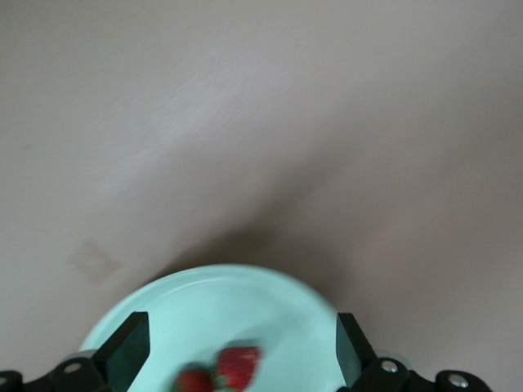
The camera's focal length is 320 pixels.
Query: alignment move for the strawberry at (237, 363)? A rough figure will do.
Result: 1 centimeter to the left, 6 centimeters down
Query: How far the fingers are from the round pale mint-green plate at (204, 308)? A rough figure will do.
Result: 7 centimeters
Query: Estimate how much forward motion is left before the fingertips draw even with the strawberry at (237, 363). A rough figure will do.
Result: 5 centimeters
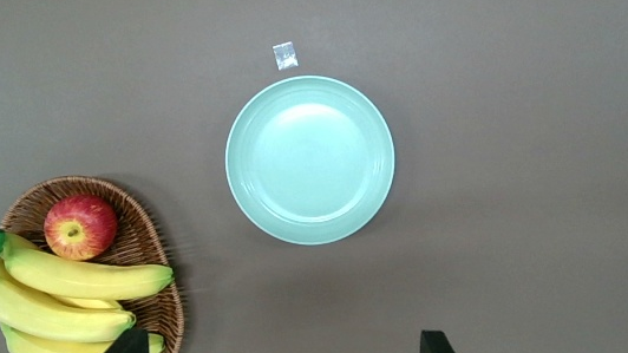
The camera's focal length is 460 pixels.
Query: alignment move for the round pale mint-green plate at (309, 156)? A rough figure will do.
Result: 0 centimeters to the right, 4 centimeters up
Query: Estimate how much forward motion is left before the fingertips draw even with the round pale mint-green plate at (309, 156). A rough figure will do.
Result: 39 centimeters
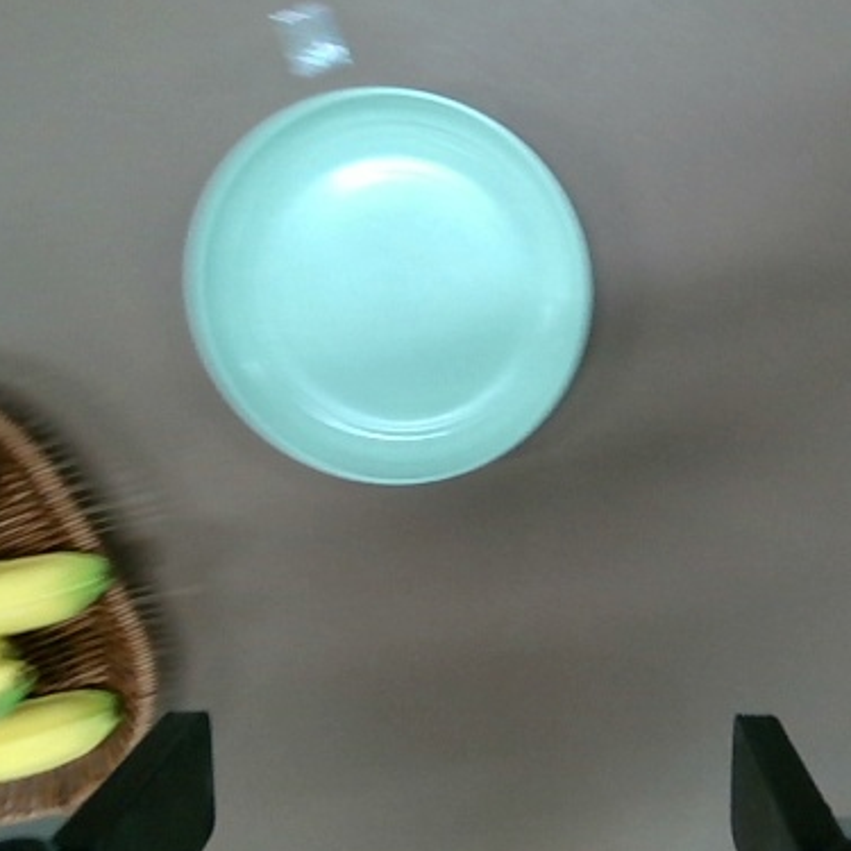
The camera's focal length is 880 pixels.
Query: alignment move for the round pale mint-green plate at (391, 255)? A rough figure will do.
Result: 6 centimeters to the left, 11 centimeters up
Query: Estimate how much forward motion is left before the fingertips draw even with the round pale mint-green plate at (391, 255). A rough figure will do.
Result: 29 centimeters
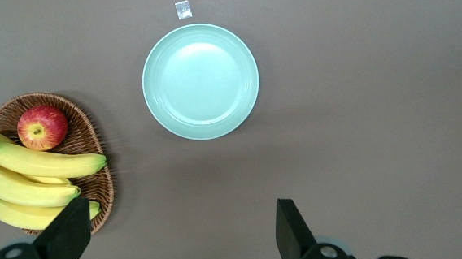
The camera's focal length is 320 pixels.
Query: alignment move for the round pale mint-green plate at (200, 79)? A rough figure will do.
Result: 0 centimeters to the right, 4 centimeters up
Query: Estimate how much forward motion is left before the fingertips draw even with the round pale mint-green plate at (200, 79). A rough figure will do.
Result: 39 centimeters
